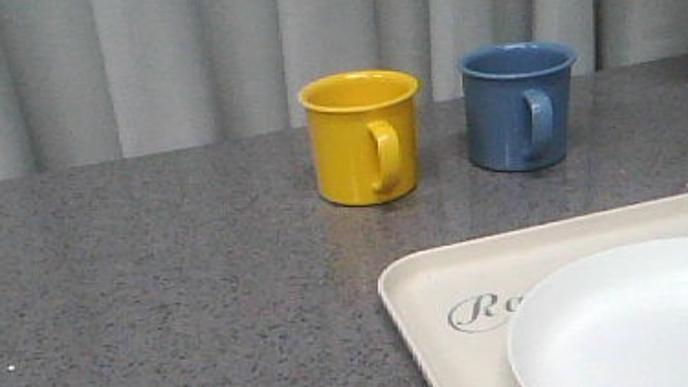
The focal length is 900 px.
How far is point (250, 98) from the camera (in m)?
0.74
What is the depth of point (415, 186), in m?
0.61
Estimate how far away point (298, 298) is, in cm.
49.2
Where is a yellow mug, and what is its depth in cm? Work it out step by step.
Pixel: (362, 121)
Endpoints: (310, 137), (415, 137)
Span in pixels = 415 - 310 = 105 px
Physical span ≈ 6.8 cm
Distance from the camera = focal length * physical span / span in pixels = 900 * 6.8 / 105 = 58.3 cm
